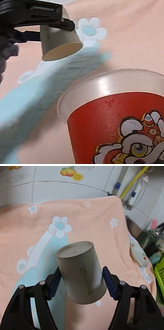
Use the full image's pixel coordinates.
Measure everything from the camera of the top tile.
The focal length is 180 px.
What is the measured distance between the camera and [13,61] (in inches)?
23.34

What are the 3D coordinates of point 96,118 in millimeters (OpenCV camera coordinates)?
(8, 19, 92)

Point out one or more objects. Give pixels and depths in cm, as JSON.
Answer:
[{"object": "peach flowered cloth", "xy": [158, 49], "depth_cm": 38.8}, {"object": "plain paper cup", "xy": [60, 43], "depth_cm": 26.7}]

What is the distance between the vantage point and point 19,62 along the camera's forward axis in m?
0.57

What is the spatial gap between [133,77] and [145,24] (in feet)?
1.28

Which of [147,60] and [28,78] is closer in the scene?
[147,60]

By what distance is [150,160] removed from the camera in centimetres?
7.6

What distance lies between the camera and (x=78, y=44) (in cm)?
28.7

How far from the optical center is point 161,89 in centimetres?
9.9

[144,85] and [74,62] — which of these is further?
[74,62]

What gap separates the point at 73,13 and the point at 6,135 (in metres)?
0.39

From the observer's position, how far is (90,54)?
0.47 meters

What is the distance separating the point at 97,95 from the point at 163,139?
0.04 metres

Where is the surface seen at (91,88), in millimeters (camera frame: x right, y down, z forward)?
(6, 4, 102)

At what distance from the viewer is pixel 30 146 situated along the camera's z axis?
278 millimetres

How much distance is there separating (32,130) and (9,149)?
0.06 m

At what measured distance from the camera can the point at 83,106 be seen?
0.330 feet

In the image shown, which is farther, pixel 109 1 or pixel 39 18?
pixel 109 1
